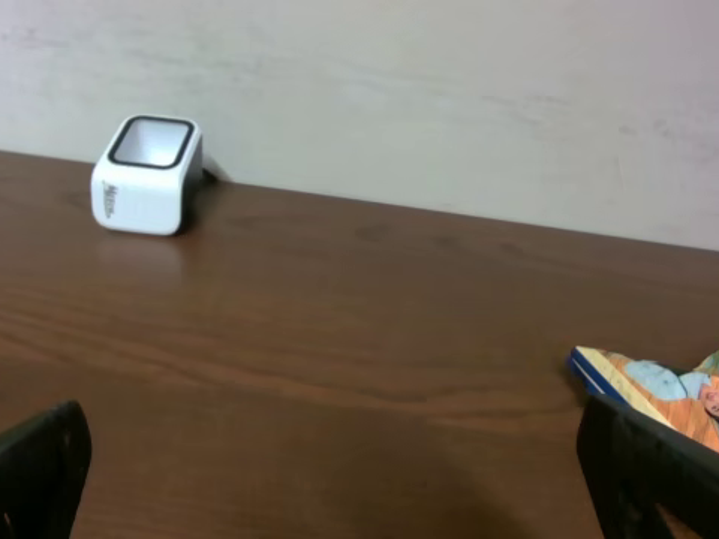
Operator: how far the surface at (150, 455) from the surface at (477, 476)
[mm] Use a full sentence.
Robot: The estimated distance from the surface at (477, 476) to the surface at (150, 455) is 192 mm.
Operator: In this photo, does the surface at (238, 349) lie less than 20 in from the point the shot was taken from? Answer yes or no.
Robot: yes
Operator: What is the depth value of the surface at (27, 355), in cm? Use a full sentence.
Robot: Measured from the camera, the surface at (27, 355) is 31.9 cm away.
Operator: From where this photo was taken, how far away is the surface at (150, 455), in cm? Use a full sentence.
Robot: The distance between the lens and the surface at (150, 455) is 27.1 cm.
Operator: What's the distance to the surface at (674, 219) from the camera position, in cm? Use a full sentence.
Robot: In this image, the depth of the surface at (674, 219) is roughly 61.2 cm.
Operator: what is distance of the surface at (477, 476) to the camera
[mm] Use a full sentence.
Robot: The distance between the lens and the surface at (477, 476) is 293 mm.
